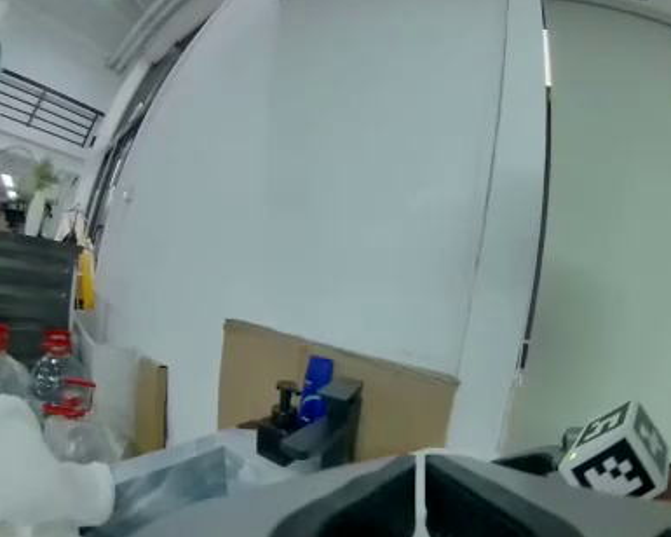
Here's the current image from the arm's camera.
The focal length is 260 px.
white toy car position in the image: not in this picture
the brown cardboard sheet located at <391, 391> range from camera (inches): 15.9
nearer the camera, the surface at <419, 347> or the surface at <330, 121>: surface at <419, 347>
